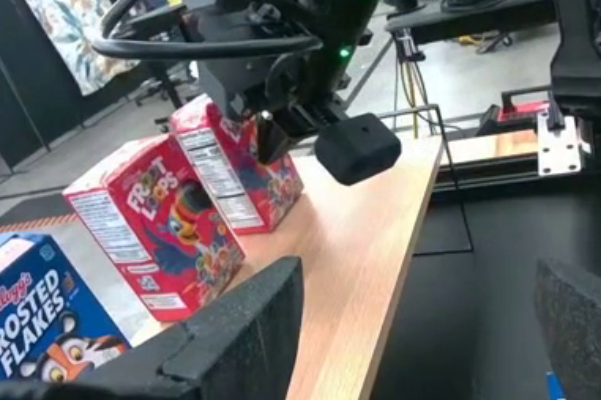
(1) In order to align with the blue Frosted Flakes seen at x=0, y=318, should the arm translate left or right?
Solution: left
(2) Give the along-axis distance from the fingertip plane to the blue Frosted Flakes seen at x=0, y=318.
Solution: approx. 0.106 m
